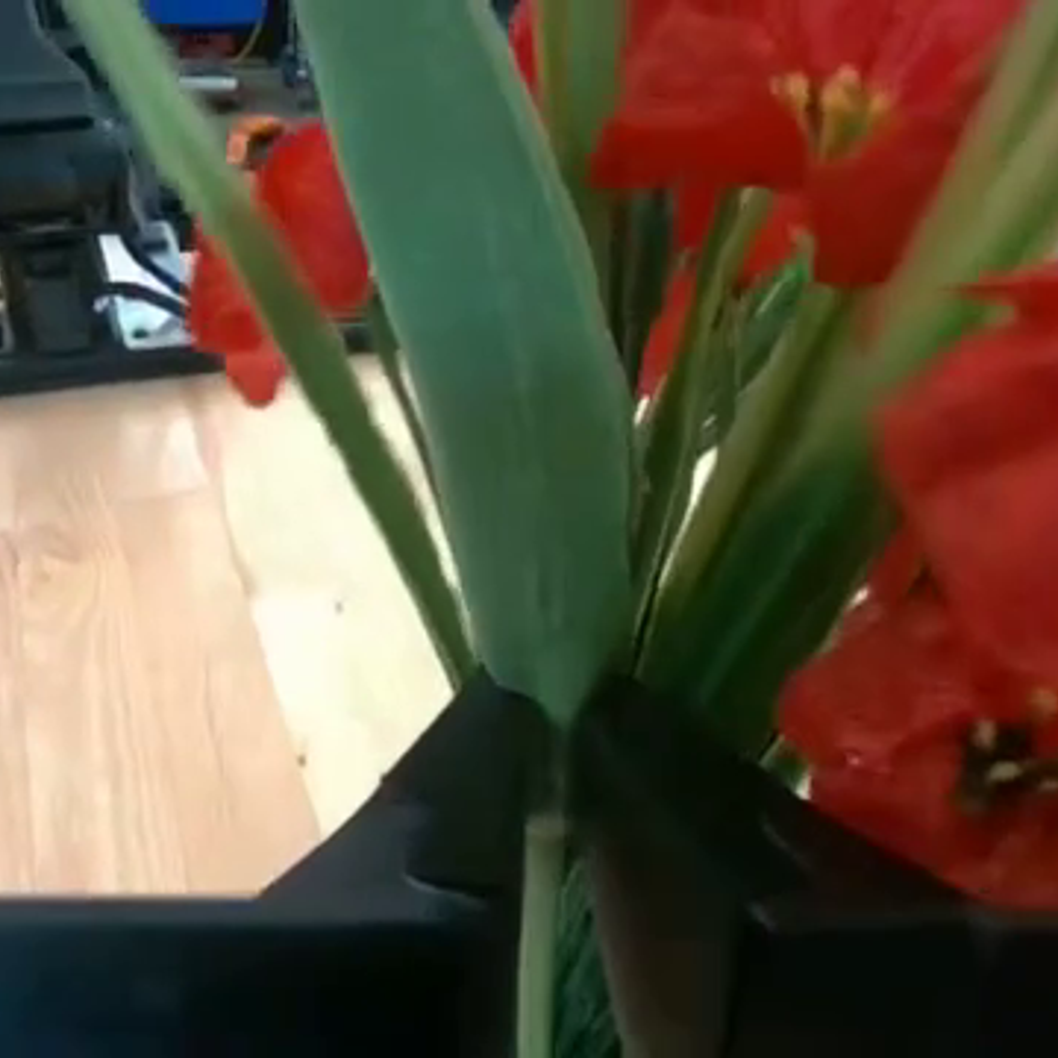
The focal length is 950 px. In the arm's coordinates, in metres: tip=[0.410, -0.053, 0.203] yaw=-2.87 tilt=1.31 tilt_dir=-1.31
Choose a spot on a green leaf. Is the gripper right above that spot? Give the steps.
Green leaf: at (445, 160)
Going straight down, the gripper lands at: (559, 697)
Gap right in the picture ≈ -0.014 m
Gap up in the picture ≈ 0.009 m
Picture right, in the arm's axes = (cos(yaw), sin(yaw)) = (cos(-2.87), sin(-2.87)) = (-0.963, -0.268)
Picture up, in the arm's axes = (-sin(yaw), cos(yaw)) = (0.268, -0.963)
Move = gap right · picture right + gap up · picture up = -0.014 · (-0.963, -0.268) + 0.009 · (0.268, -0.963) = (0.016, -0.005) m
New position = tip + move = (0.410, -0.053) + (0.016, -0.005) = (0.426, -0.058) m
Length of the move = √(0.016² + (-0.005)²) = 0.017 m
Lined up (within 0.02 m)? 0.017 < 0.02, so yes
